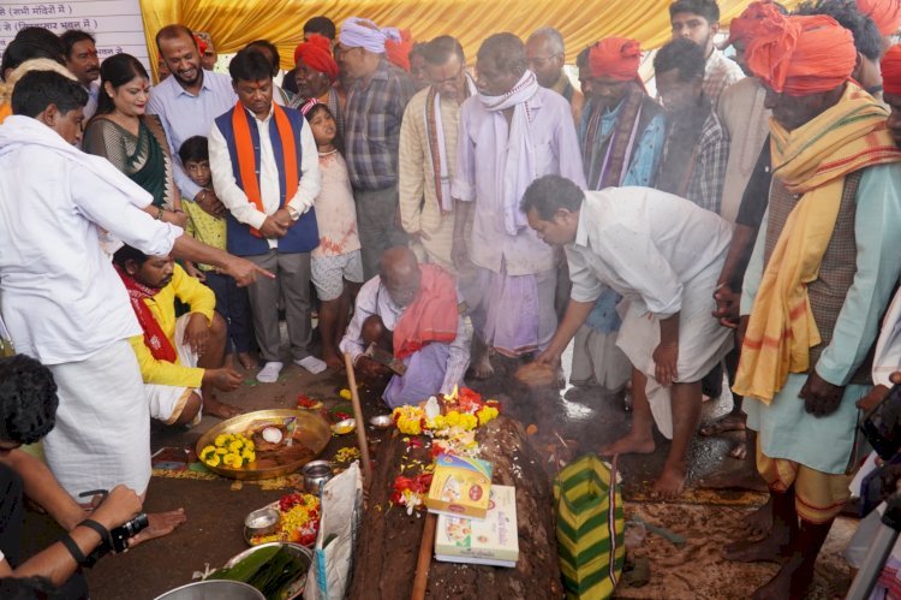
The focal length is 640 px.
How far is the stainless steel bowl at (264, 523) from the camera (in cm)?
363.5
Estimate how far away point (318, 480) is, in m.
3.969
